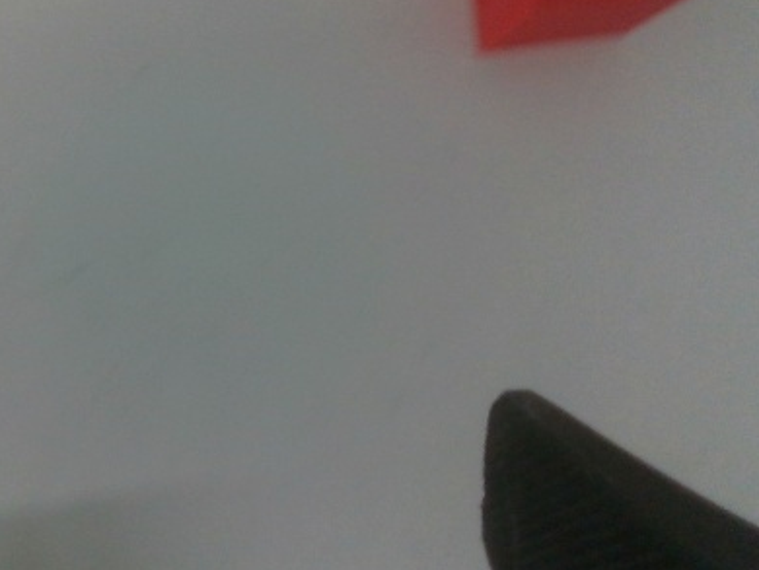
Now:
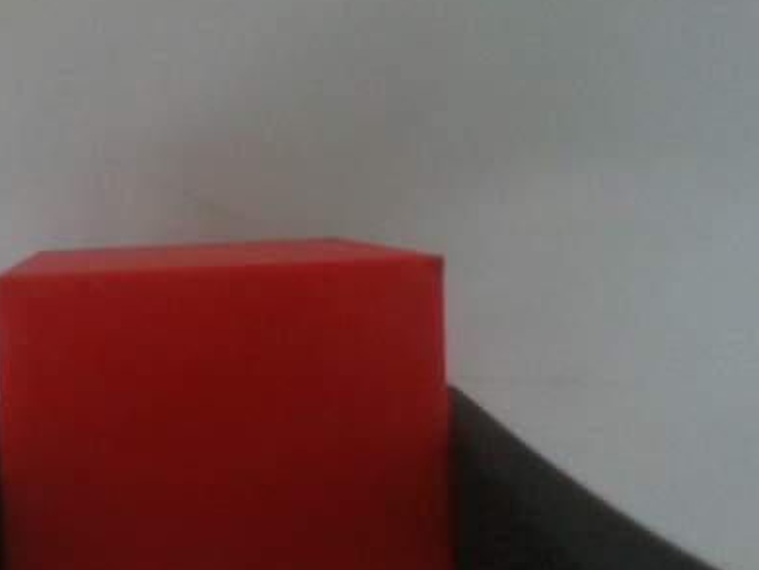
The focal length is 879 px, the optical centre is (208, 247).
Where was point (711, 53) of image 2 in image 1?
out of view
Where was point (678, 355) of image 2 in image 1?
out of view
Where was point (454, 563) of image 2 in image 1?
on the gripper
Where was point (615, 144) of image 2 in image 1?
out of view
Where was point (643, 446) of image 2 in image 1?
out of view
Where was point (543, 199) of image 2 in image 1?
out of view
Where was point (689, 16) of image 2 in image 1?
out of view
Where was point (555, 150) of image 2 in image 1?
out of view
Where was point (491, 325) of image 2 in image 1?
out of view
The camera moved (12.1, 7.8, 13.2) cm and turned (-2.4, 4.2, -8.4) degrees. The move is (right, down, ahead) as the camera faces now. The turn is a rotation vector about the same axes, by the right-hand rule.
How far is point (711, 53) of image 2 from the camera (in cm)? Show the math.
In image 1: out of view, so can't triangulate
Depth by eye ≈ 17.5 cm
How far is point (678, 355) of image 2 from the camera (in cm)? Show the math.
In image 1: out of view, so can't triangulate
Depth by eye ≈ 17.2 cm
